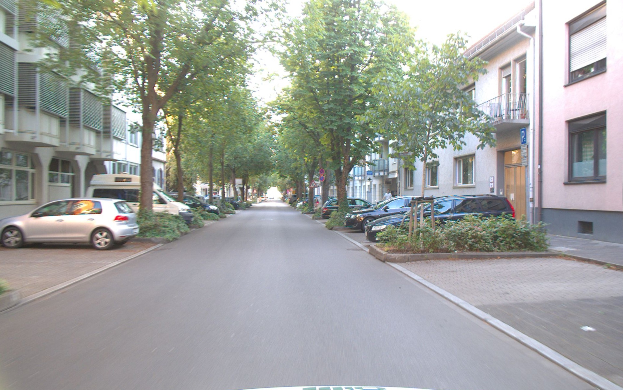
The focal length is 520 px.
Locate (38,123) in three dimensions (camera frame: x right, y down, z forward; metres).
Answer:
(-10.83, -2.56, 20.42)

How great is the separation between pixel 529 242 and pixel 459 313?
24.7 ft

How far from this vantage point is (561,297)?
820cm

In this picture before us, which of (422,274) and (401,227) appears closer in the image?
(422,274)

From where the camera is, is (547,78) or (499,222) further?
(547,78)

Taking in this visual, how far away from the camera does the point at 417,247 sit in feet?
42.9

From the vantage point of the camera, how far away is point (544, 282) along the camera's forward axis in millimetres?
9441

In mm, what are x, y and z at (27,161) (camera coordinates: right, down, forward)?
(-12694, -1274, 22999)

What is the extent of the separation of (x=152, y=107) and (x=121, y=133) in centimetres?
1353

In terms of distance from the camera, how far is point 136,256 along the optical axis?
564 inches

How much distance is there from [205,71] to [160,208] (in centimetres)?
651

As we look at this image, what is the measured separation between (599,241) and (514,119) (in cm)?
610

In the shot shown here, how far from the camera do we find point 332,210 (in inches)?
1238

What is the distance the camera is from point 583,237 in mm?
15990

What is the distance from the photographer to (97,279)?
1060 centimetres

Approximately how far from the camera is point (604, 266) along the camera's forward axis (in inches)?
440

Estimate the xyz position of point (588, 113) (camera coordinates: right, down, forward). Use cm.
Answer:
(816, -222, 1569)

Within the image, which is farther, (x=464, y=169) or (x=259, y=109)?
(x=259, y=109)

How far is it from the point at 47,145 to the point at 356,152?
1337cm

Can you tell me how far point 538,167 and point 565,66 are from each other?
135 inches

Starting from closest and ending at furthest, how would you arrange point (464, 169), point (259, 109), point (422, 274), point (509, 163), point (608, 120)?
1. point (422, 274)
2. point (608, 120)
3. point (509, 163)
4. point (464, 169)
5. point (259, 109)

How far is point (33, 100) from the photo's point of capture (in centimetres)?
2037

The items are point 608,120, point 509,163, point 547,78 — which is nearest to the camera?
point 608,120
